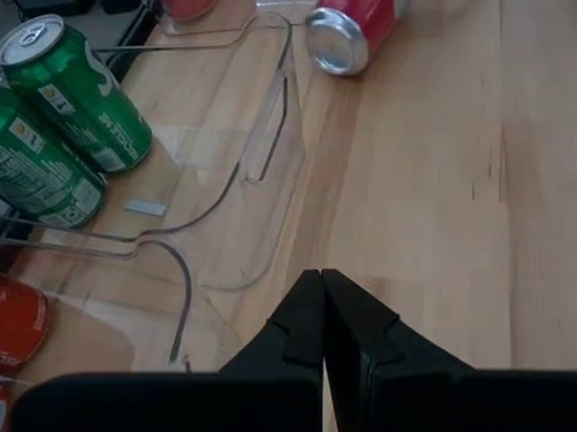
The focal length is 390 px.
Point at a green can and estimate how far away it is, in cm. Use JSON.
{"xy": [60, 77], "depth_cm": 27.4}
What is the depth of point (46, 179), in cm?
28.3
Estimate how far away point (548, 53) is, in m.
0.32
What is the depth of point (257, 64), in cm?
40.1
